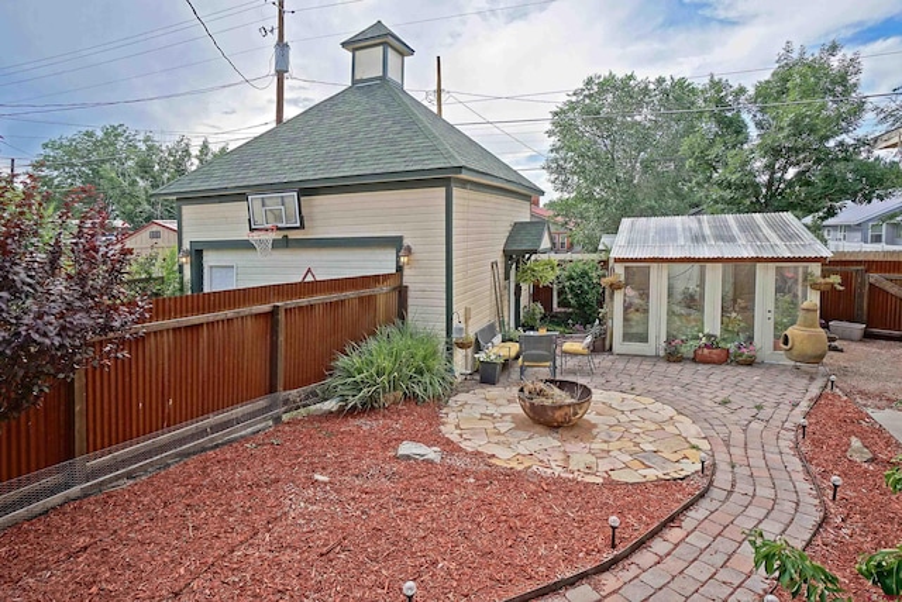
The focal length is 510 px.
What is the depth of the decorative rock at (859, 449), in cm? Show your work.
Opposite edges: (849, 437), (870, 461)
True size ≈ 33.3 cm
Size in the image = √((870 - 849)² + (461 - 437)²) = 32 px
Distance = focal length × true size / size in the image = 510 × 33.3 / 32 = 530.7 cm
